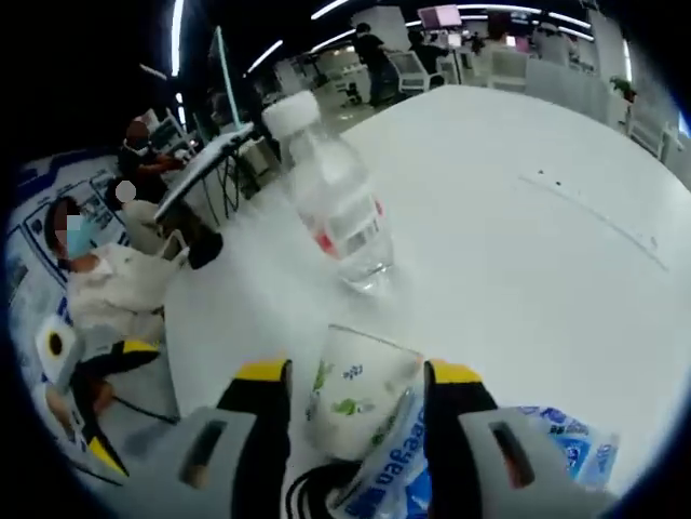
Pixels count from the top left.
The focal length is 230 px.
> which is nearer, point <523, 199> or point <183, 342>
point <523, 199>
> Is point <368, 322> farther from the camera than point <387, 74>, or is it the other way around?
point <387, 74>
> Guess how far point <458, 282> is from the lens. [cm]
19.3
> how far away is point <363, 202> from the camera in this shot
[cm]
14.4
> What is the distance between the camera and point <219, 158>, in cm?
34.0
> Using depth, how far is point <523, 199> from point <458, 282>, in cm?
15.5
